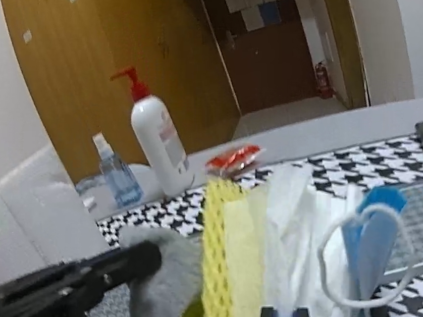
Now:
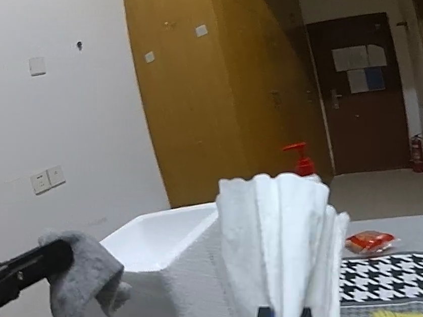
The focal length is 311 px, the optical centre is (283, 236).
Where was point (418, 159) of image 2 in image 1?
[325, 86]
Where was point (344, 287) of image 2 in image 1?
[198, 216]
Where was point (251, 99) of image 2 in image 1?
[134, 53]
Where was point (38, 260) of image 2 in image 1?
moved
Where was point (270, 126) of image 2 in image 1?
[159, 77]
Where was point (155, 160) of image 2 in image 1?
[48, 138]
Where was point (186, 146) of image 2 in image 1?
[74, 116]
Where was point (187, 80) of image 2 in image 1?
[65, 48]
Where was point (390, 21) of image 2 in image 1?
out of view
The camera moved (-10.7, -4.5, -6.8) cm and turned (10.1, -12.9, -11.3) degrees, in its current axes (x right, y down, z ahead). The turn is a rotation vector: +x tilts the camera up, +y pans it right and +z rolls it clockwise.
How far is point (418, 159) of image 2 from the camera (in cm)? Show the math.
Same point in image 1: (325, 86)
Lens distortion: too large to triangulate
Depth by eye ≈ 345.7 cm
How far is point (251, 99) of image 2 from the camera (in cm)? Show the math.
Same point in image 1: (134, 53)
Lens distortion: too large to triangulate
Depth by eye ≈ 167.6 cm
